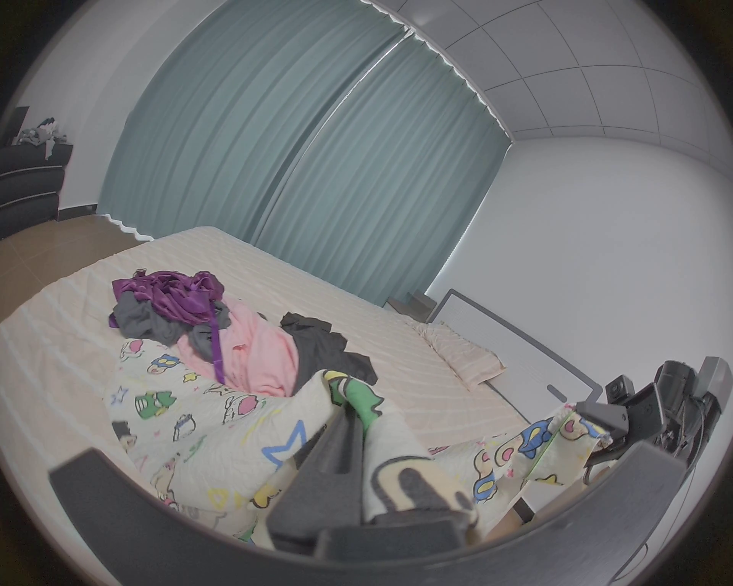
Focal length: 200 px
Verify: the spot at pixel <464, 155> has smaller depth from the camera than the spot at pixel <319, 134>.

no

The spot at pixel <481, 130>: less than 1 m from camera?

no

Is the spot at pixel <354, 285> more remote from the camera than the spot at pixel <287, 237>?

yes

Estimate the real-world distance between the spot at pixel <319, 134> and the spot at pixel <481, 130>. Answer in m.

1.74

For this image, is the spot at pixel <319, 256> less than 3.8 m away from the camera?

yes

